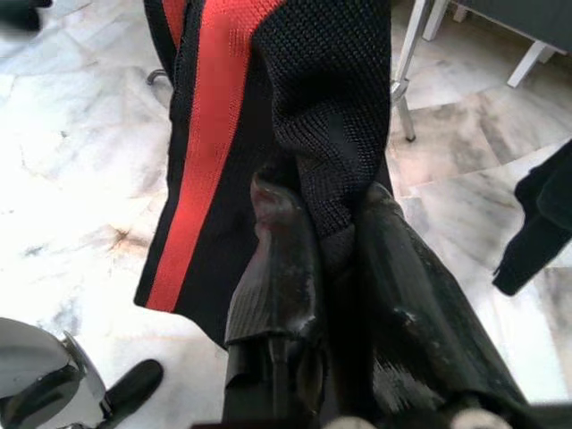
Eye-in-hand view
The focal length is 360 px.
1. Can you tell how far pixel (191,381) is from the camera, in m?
about 0.754 metres
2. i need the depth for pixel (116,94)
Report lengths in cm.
about 123.5 centimetres
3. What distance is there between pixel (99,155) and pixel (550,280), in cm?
about 128.7 centimetres
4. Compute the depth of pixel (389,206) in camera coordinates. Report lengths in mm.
about 70 millimetres
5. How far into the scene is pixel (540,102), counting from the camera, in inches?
about 50.5 inches
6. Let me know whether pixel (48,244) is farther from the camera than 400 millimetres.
yes
